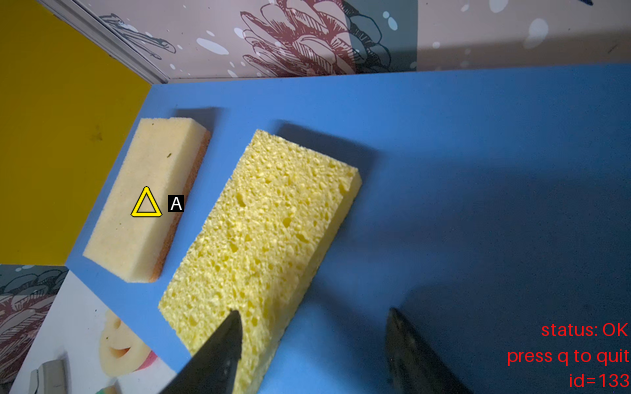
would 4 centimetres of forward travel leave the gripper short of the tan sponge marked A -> Yes.
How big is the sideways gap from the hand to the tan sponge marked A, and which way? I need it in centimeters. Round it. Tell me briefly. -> From here, 12 centimetres left.
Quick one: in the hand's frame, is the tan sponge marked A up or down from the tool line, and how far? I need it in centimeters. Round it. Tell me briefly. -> 1 centimetre up in the tool frame.
